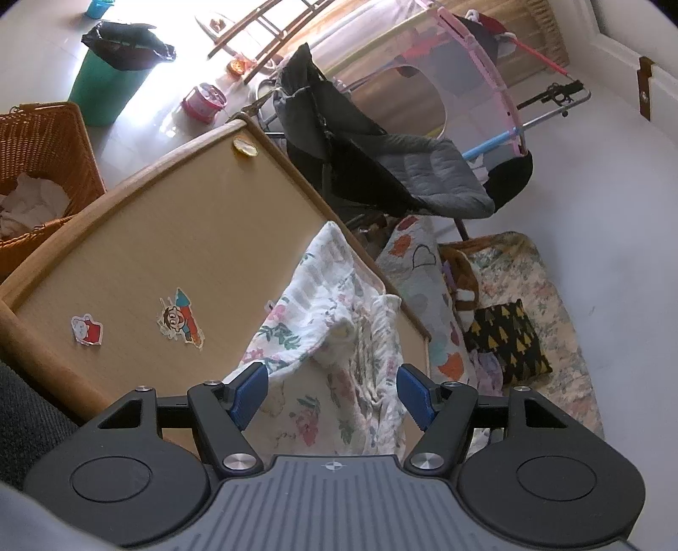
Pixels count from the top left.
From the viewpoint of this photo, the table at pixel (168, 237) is twenty centimetres away.
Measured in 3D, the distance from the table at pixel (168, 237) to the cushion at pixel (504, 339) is one hundred thirty-three centimetres.
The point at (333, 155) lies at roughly seventy-four centimetres from the camera.
